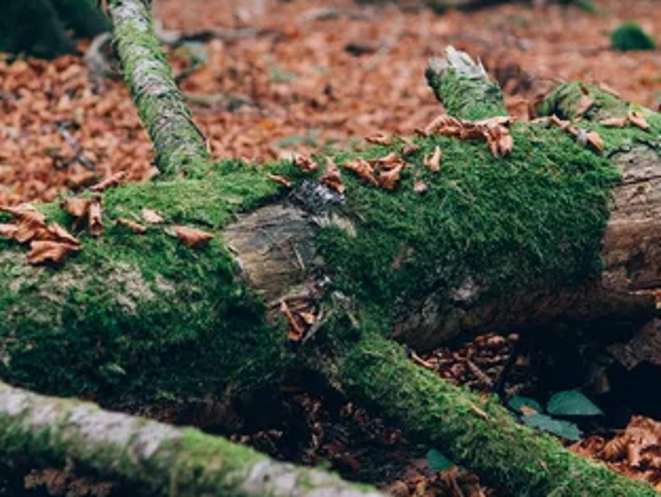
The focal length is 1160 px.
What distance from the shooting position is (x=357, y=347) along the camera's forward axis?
9.91 ft

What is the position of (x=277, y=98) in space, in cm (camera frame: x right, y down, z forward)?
(-33, -93, 714)

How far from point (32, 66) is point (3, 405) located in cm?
522

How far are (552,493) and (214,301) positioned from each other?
3.11 feet

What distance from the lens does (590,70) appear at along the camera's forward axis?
8.04 m

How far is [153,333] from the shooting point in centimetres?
286

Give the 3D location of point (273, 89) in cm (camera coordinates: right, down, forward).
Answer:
(-36, -100, 727)

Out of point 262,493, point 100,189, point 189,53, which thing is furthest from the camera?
point 189,53

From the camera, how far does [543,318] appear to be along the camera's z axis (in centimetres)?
359

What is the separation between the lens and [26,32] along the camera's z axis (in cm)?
723

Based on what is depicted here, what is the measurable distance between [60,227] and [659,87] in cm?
572

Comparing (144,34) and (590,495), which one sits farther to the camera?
(144,34)

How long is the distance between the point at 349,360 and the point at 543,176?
917 millimetres

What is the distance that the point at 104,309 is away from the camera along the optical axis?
9.24 ft

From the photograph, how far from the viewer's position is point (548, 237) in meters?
3.40

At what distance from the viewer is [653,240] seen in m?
3.60

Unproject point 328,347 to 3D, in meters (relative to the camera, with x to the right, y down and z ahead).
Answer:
(-0.01, 0.26, 3.03)

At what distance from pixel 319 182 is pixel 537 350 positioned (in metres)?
1.11

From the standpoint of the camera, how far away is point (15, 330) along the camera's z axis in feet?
8.96

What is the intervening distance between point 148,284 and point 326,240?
0.50 m

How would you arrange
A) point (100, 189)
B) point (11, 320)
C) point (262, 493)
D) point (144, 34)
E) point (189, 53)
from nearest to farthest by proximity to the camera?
point (262, 493), point (11, 320), point (100, 189), point (144, 34), point (189, 53)

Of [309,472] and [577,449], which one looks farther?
[577,449]

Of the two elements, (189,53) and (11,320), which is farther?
(189,53)
